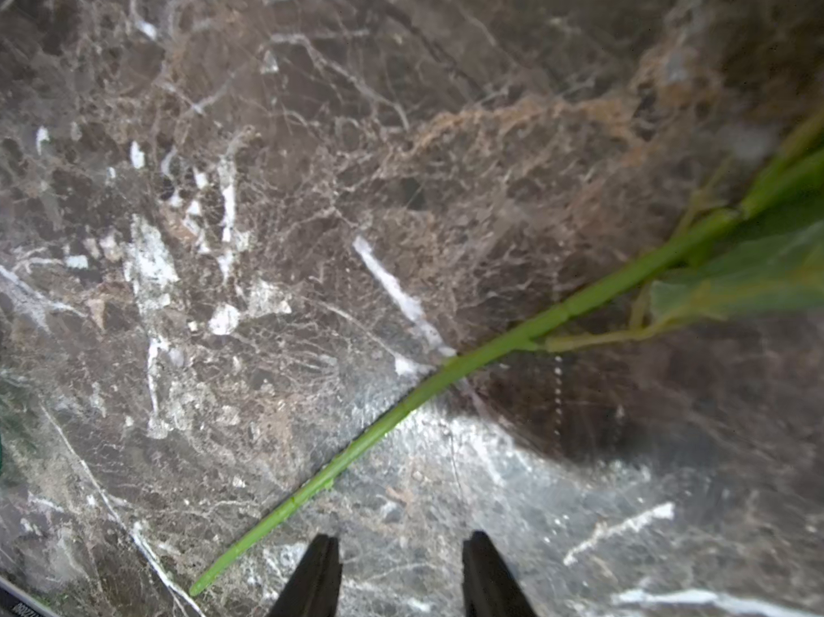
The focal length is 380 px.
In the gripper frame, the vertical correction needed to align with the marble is six centimetres up.
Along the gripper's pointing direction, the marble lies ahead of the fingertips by nine centimetres.
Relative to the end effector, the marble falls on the left.
